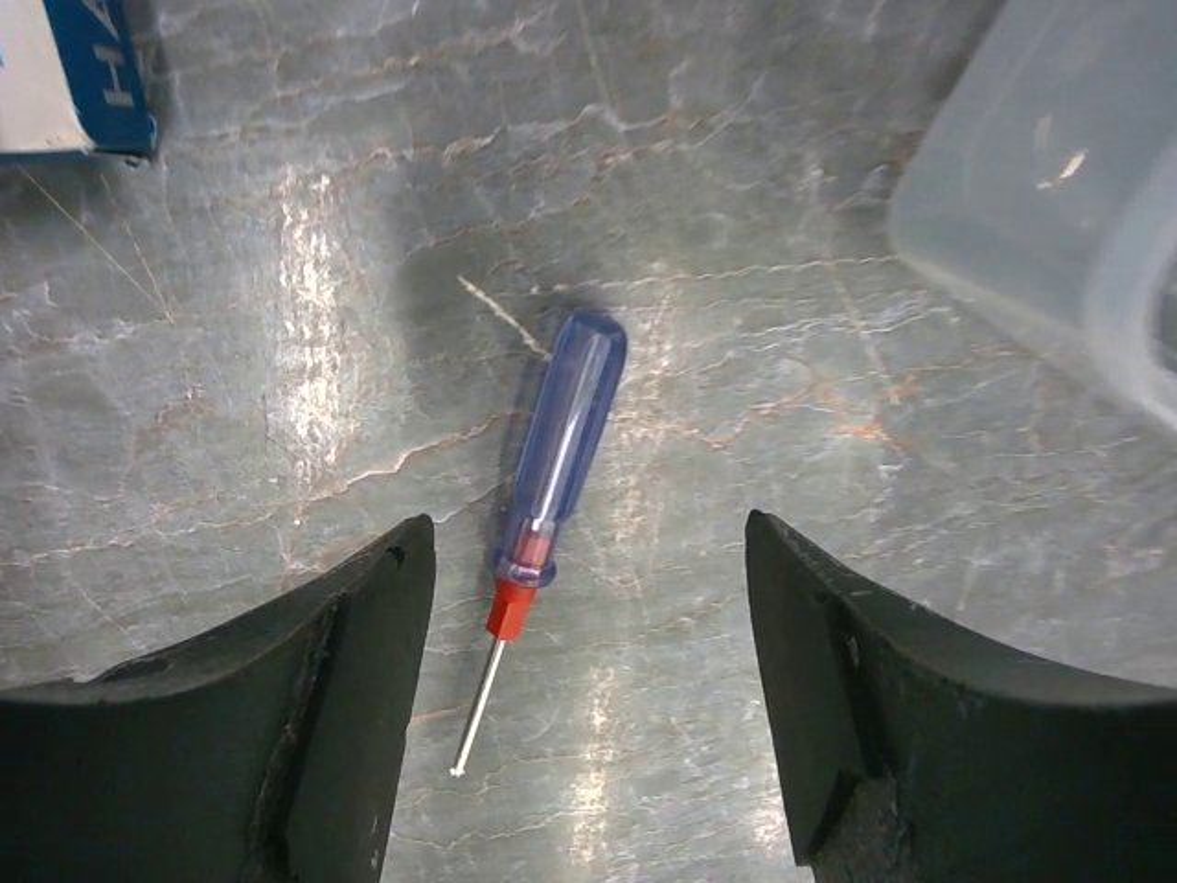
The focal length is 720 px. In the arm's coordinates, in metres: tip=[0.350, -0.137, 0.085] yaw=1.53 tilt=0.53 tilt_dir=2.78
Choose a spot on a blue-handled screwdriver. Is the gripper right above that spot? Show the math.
Blue-handled screwdriver: pixel (561, 442)
Going straight down, the gripper lands at: (553, 439)
Gap right in the picture ~ 0.003 m
Gap up in the picture ~ -0.001 m
Picture right, in the arm's axes = (cos(yaw), sin(yaw)) = (cos(1.53), sin(1.53)) = (0.041, 0.999)
Picture up, in the arm's axes = (-sin(yaw), cos(yaw)) = (-0.999, 0.041)
Move = gap right * picture right + gap up * picture up = 0.003 * (0.041, 0.999) + (-0.001) * (-0.999, 0.041) = (0.001, 0.003) m
Target = tip + move = (0.350, -0.137) + (0.001, 0.003) = (0.351, -0.134) m
Distance to move = sqrt(0.001**2 + 0.003**2) = 0.003 m
Lined up (within 0.02 m)? 0.003 < 0.02, so yes
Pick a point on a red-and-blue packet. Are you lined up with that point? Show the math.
Red-and-blue packet: pixel (74, 74)
Going straight down, the gripper lands at: (553, 439)
Gap right in the picture ~ -0.093 m
Gap up in the picture ~ 0.089 m
Picture right, in the arm's axes = (cos(yaw), sin(yaw)) = (cos(1.53), sin(1.53)) = (0.041, 0.999)
Picture up, in the arm's axes = (-sin(yaw), cos(yaw)) = (-0.999, 0.041)
Move = gap right * picture right + gap up * picture up = -0.093 * (0.041, 0.999) + 0.089 * (-0.999, 0.041) = (-0.093, -0.089) m
Target = tip + move = (0.350, -0.137) + (-0.093, -0.089) = (0.257, -0.226) m
Distance to move = sqrt((-0.093)**2 + (-0.089)**2) = 0.129 m
Lined up (within 0.02 m)? 0.129 >= 0.02, so no
